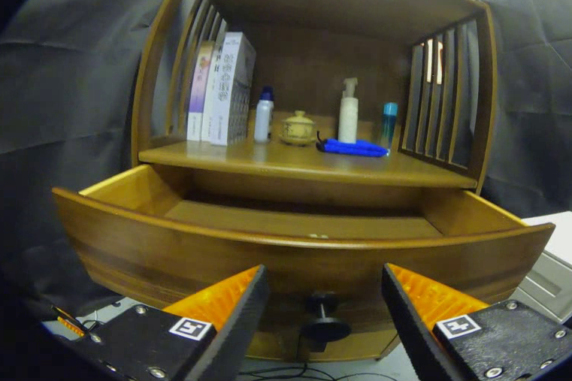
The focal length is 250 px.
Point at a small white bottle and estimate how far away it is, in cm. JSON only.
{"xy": [264, 116], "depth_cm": 50.6}
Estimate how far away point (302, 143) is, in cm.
54.4
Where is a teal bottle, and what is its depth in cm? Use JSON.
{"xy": [388, 122], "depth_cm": 58.1}
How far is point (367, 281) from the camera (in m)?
0.158
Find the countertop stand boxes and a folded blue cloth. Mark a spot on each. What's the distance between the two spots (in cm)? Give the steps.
Countertop stand boxes: pixel (222, 88), depth ≈ 40.6 cm
Folded blue cloth: pixel (354, 147), depth ≈ 50.9 cm
Difference in the image plane ≈ 27.7 cm
Depth difference = 50.9 − 40.6 = 10.3 cm
Straight-line distance = √(difference in the image plane² + depth difference²) = √(27.7² + 10.3²) = 29.6 cm
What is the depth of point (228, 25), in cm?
53.9
